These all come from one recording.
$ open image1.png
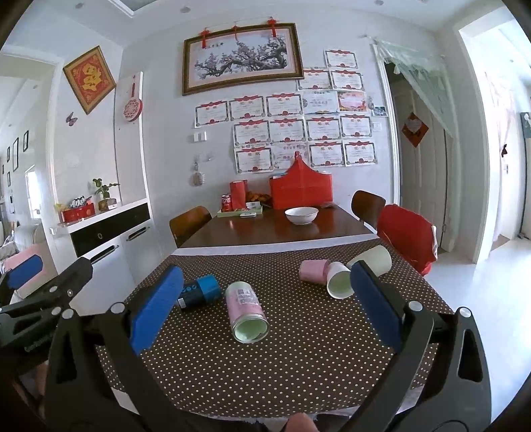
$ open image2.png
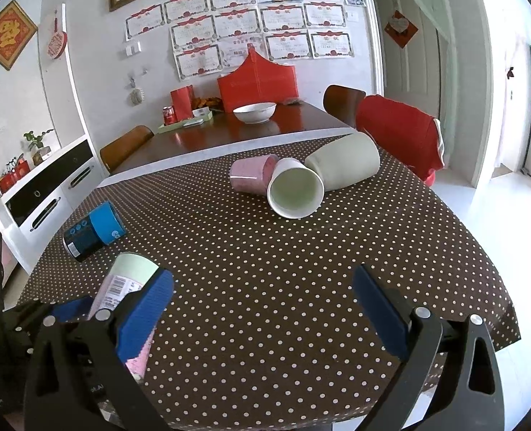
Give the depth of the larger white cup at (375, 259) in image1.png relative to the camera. 0.47m
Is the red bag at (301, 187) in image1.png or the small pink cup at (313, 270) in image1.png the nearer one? The small pink cup
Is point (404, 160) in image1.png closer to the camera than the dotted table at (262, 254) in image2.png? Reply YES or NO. NO
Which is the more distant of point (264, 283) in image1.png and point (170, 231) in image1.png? Point (170, 231) in image1.png
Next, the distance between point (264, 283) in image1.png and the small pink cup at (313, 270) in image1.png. 0.14m
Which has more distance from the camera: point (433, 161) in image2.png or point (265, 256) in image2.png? Point (433, 161) in image2.png
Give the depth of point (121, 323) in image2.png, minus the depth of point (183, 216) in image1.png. -1.11m
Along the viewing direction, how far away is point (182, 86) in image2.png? 1.15m
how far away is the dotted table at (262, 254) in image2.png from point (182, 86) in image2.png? 1.33m
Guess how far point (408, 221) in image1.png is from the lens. 0.72m
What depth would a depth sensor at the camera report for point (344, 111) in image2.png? 0.91m
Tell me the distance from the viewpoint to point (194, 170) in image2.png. 0.51m
